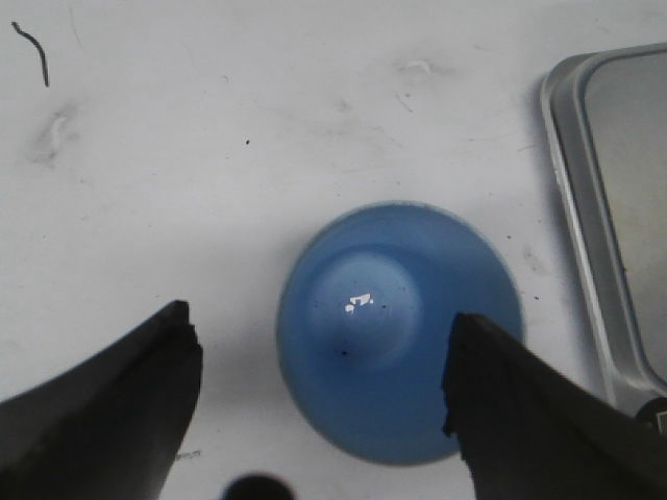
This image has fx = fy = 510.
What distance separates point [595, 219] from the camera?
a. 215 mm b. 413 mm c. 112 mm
a
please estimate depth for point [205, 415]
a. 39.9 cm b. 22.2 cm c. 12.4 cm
b
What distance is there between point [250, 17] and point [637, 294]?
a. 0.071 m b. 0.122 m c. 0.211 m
c
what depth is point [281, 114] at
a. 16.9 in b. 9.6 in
b
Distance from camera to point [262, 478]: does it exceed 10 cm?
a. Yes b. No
a
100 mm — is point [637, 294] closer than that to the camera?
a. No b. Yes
a
